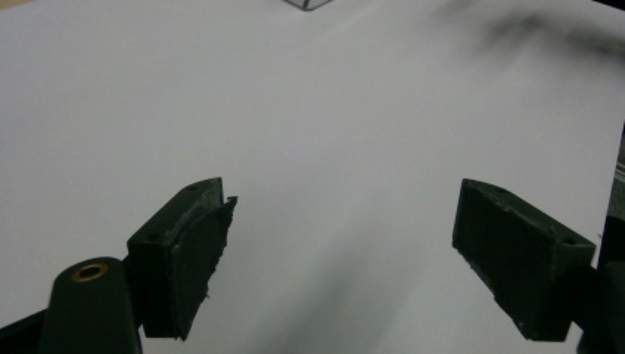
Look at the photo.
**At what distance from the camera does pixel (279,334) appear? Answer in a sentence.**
Along the camera's viewing axis, pixel (279,334) is 5.9 in out.

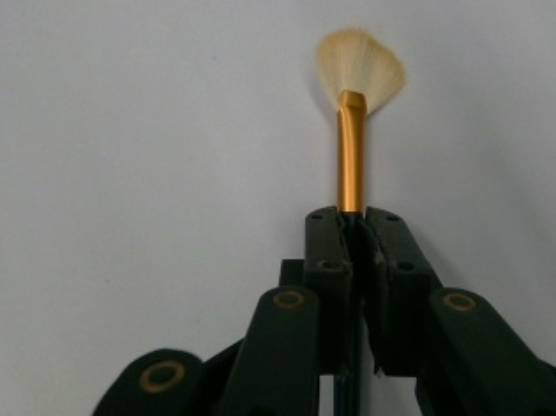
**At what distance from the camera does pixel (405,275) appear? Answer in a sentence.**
Along the camera's viewing axis, pixel (405,275) is 2.7 in out.

